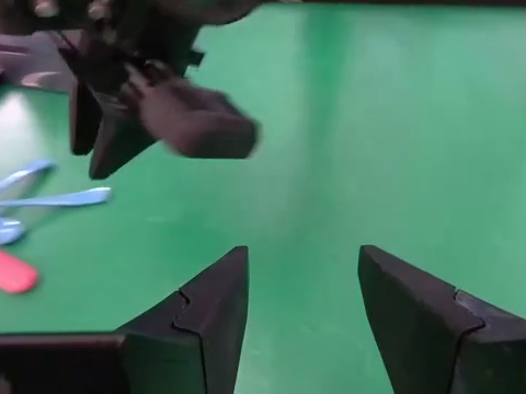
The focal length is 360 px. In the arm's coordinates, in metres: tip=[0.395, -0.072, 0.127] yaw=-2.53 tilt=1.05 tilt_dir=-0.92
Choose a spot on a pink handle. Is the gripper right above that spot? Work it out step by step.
Pink handle: at (3, 269)
Where the gripper would land: (303, 373)
Error right in the image ≈ -0.218 m
Error up in the image ≈ 0.072 m
Image right, in the arm's axes = (cos(yaw), sin(yaw)) = (cos(-2.53), sin(-2.53)) = (-0.819, -0.574)
Image up, in the arm's axes = (-sin(yaw), cos(yaw)) = (0.574, -0.819)
Move = error right × image right + error up × image up = -0.218 × (-0.819, -0.574) + 0.072 × (0.574, -0.819) = (0.220, 0.066) m
Goal = tip + move = (0.395, -0.072) + (0.220, 0.066) = (0.615, -0.006) m
Length of the move = √(0.220² + 0.066²) = 0.230 m
Lined up (within 0.02 m)? 0.230 ≥ 0.02, so no
